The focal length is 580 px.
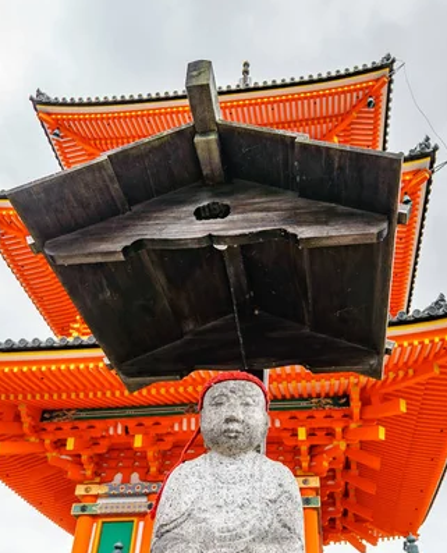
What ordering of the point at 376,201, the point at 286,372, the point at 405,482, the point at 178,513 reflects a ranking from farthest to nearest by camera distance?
the point at 405,482 > the point at 286,372 > the point at 376,201 > the point at 178,513

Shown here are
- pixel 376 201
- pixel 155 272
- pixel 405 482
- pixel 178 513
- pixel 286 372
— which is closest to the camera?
pixel 178 513

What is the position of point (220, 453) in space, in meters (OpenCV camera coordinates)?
(-0.01, 0.82, 2.65)

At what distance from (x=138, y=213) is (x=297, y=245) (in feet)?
2.89

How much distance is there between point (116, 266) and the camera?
3.41 m

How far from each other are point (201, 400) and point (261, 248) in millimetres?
1067

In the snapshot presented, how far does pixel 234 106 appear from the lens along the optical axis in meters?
12.9

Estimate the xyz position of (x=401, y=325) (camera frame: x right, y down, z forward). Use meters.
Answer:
(2.34, 0.65, 7.83)

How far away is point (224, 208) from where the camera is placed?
3197mm

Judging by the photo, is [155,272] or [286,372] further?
[286,372]

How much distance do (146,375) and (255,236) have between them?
1.38 metres

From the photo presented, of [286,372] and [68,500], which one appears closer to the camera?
[286,372]

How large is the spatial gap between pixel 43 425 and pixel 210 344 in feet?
22.6

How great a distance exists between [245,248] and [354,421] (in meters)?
6.42

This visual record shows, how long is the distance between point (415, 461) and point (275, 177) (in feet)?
32.4

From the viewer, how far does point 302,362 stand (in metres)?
3.72

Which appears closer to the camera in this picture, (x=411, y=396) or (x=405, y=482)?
(x=411, y=396)

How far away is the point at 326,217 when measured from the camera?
295cm

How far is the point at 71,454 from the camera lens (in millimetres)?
9940

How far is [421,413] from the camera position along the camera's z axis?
9916 mm

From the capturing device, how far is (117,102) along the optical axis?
1271cm

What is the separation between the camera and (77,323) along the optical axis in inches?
469

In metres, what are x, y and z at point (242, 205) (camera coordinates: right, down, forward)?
(0.10, -0.37, 3.16)
